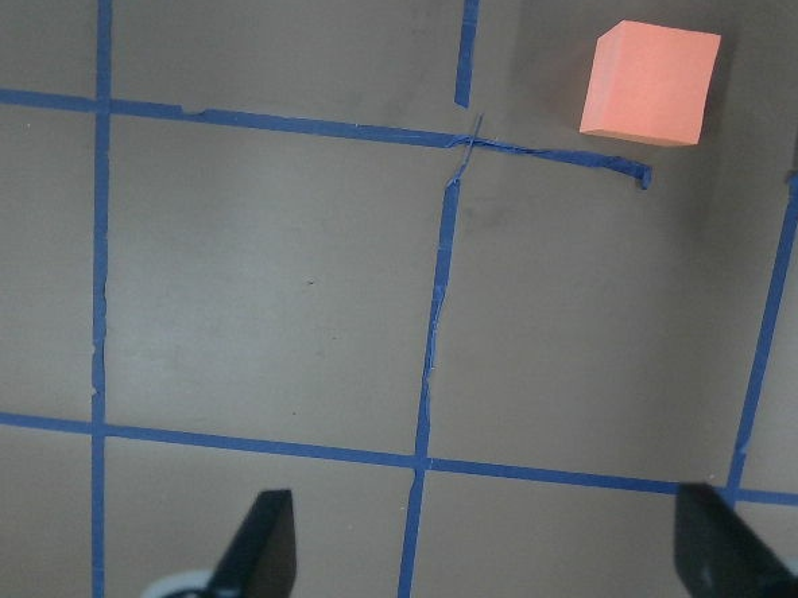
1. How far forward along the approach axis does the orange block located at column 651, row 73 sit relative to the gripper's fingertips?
Close to 22.1 cm.
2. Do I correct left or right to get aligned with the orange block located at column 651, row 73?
Right, I think.
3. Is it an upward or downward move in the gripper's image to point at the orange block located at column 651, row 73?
Needs to go up.
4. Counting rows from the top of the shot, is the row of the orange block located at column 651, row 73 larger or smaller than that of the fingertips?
The row number is smaller for the orange block located at column 651, row 73.
